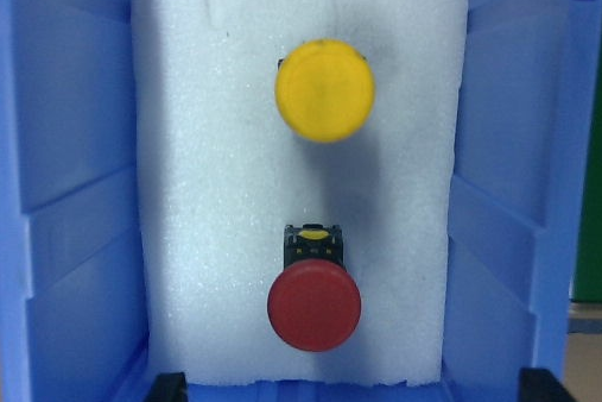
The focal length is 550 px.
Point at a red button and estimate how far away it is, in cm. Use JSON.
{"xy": [315, 299], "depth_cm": 22.6}
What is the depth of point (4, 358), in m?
0.189
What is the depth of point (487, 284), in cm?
23.9
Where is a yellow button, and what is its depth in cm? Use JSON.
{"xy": [324, 80], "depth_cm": 20.9}
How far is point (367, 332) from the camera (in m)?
0.295
